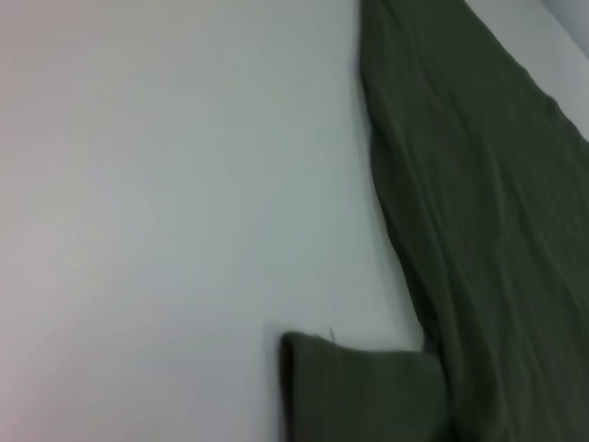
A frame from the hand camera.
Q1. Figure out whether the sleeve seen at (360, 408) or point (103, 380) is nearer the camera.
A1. I'd say point (103, 380).

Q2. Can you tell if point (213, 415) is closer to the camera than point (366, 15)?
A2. yes

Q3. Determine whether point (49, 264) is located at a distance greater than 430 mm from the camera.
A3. no

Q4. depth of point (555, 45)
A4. Looks like 823 mm.

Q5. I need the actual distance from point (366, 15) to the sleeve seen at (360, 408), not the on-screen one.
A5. Just about 267 mm.

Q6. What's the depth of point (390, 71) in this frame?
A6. The camera is 412 mm from point (390, 71).

